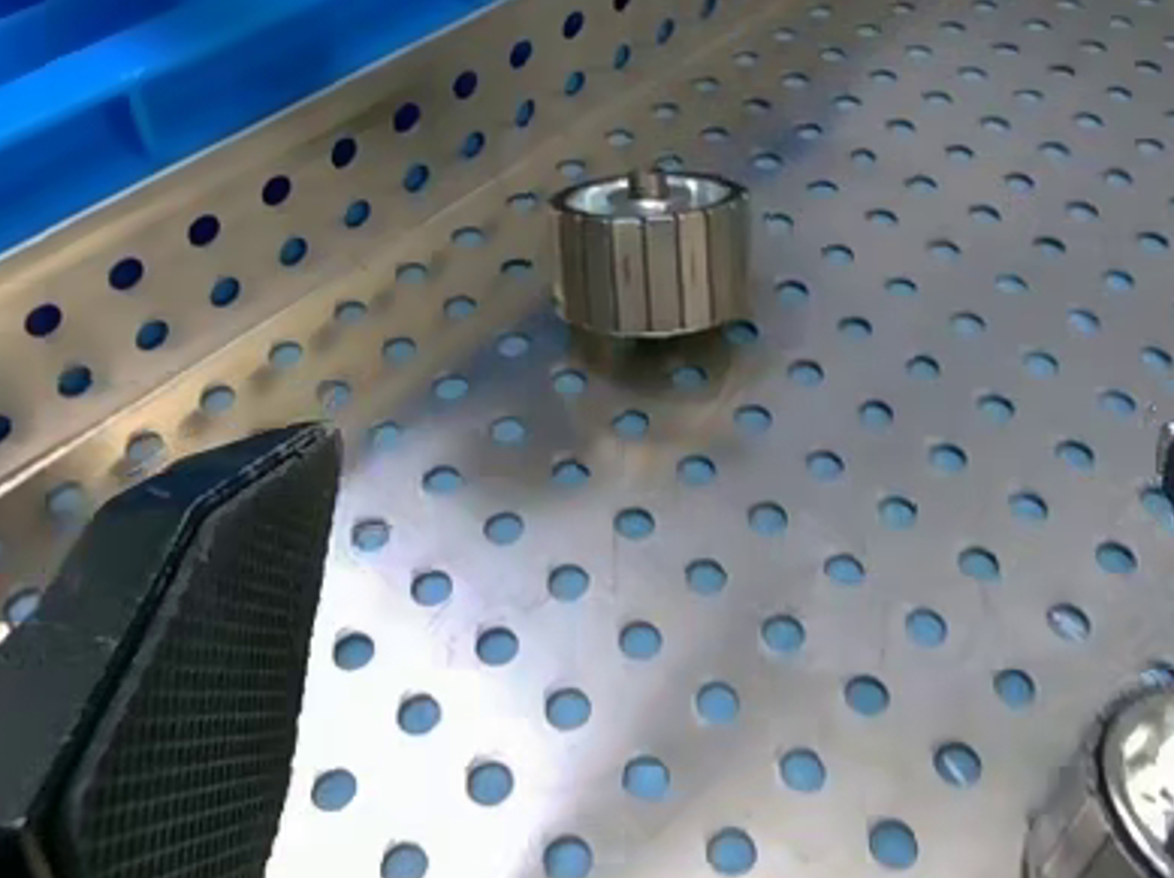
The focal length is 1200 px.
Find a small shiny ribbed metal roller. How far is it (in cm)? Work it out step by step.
Pixel: (656, 242)
Endpoints: (559, 253), (746, 253)
Apparent size = 746 - 559 = 187 px
True size ≈ 3.2 cm
Distance = focal length × true size / apparent size = 1200 × 3.2 / 187 = 20.5 cm
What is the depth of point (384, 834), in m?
0.16
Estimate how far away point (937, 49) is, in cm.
28.7
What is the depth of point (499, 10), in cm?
23.2
